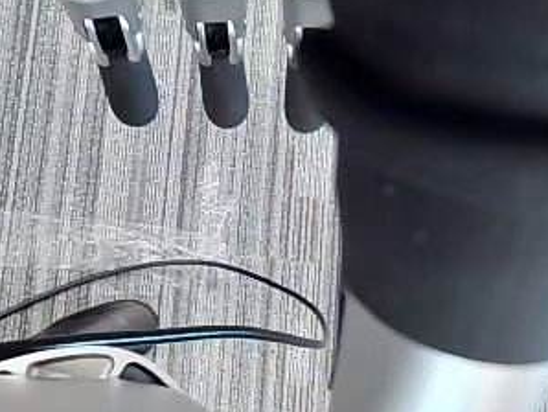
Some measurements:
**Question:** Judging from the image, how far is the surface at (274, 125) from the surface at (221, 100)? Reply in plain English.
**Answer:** Straight line: 44.0 cm.

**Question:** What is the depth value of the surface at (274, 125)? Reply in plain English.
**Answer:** 63.0 cm.

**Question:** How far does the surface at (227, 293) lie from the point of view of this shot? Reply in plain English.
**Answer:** The surface at (227, 293) sits about 59.5 cm away.

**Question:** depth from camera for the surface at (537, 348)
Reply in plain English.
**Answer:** That's 6.7 cm.

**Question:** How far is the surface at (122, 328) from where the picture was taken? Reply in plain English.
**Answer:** Somewhere near 54.7 cm.

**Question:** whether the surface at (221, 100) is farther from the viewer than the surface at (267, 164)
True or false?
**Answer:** false

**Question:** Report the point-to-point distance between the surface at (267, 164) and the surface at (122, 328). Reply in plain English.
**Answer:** Straight line: 23.1 cm.

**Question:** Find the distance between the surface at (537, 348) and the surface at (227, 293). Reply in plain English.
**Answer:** Approximately 54.0 cm.

